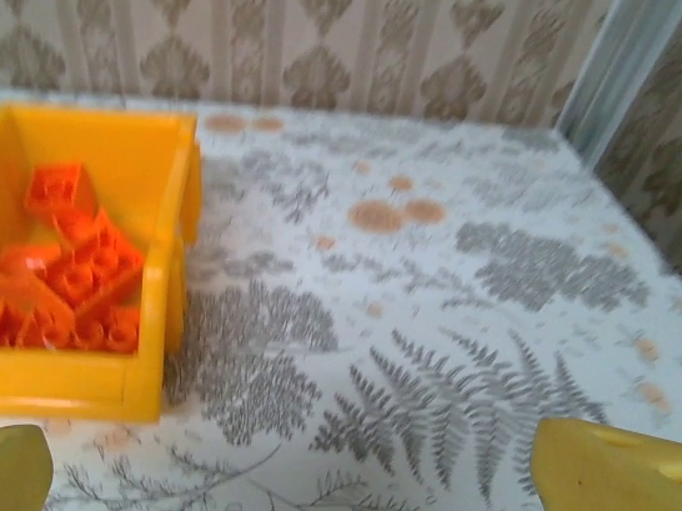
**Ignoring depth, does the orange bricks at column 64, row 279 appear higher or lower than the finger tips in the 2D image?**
In the 2D image, the orange bricks at column 64, row 279 appears higher than the finger tips.

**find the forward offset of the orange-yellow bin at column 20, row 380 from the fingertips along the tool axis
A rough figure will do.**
About 4 inches along the axis.

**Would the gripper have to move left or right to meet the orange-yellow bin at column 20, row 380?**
Left!

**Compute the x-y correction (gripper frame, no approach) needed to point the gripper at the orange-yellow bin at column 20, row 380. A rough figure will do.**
Shift 4 inches to the left and 2 inches down.

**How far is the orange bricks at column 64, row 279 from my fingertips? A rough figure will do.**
Roughly 7 inches.

